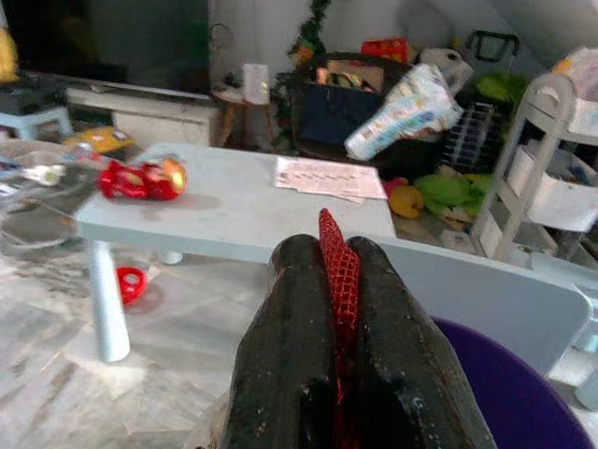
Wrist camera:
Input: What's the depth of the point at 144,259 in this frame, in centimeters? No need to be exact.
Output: 144 centimeters or so.
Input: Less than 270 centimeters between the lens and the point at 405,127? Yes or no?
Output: yes
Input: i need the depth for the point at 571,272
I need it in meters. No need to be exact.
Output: The camera is 1.18 meters from the point at 571,272.
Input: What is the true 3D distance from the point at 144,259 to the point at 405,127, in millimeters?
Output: roughly 1089 millimeters
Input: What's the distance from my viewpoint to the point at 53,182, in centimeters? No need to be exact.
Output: 135 centimeters, roughly.
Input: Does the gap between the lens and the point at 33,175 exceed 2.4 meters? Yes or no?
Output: no
